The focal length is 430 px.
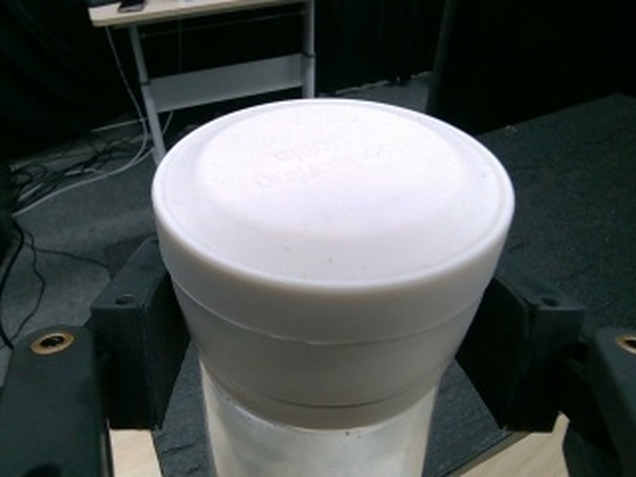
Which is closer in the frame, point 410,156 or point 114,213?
point 410,156

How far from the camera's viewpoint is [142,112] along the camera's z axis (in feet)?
6.384

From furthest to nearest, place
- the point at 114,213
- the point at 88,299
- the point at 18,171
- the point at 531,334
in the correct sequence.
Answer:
the point at 18,171 → the point at 114,213 → the point at 88,299 → the point at 531,334

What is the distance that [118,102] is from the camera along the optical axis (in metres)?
1.897

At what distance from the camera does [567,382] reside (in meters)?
0.074

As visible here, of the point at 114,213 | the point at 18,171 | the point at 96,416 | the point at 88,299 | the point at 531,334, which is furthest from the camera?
the point at 18,171

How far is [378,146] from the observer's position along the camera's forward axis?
0.078 m

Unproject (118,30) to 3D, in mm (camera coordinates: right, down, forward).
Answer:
(-798, -832, 1647)

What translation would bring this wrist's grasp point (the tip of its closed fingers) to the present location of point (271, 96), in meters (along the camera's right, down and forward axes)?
(-0.238, -0.725, 2.051)

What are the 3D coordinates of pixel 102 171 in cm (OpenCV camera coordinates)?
(-96.8, -29.9, 184.9)

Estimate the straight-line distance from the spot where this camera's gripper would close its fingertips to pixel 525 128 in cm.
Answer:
31.0

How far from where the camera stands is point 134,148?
2.014 meters

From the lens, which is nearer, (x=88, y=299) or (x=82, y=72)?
(x=88, y=299)

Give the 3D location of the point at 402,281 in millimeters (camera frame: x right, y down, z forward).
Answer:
(11, 5, 56)

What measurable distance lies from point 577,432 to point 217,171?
0.232 feet

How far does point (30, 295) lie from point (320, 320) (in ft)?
5.038

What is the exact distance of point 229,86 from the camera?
5.945 ft

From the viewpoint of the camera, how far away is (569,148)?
1.099 ft

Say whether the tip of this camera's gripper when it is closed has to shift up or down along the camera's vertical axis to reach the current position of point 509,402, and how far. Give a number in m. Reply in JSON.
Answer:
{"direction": "down", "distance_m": 0.021}

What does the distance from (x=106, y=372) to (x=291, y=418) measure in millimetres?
31

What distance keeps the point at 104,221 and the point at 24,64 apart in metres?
0.695

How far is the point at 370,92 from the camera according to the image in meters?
2.406

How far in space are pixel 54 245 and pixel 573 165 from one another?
5.277 feet

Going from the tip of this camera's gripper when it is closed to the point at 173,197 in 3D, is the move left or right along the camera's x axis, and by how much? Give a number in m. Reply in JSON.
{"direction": "left", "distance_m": 0.021}

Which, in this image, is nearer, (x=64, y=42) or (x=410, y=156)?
(x=410, y=156)

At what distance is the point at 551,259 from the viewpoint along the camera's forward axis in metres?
0.243

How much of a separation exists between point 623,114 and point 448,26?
981mm
